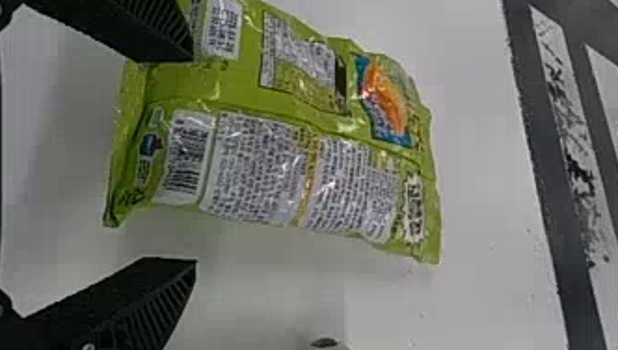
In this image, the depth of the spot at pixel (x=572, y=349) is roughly 65 inches.
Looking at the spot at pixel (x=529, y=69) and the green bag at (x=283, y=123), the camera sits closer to the green bag at (x=283, y=123).
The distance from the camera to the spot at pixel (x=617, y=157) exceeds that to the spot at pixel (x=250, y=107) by 89 inches.
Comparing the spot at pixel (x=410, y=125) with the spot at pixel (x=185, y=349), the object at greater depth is the spot at pixel (x=410, y=125).
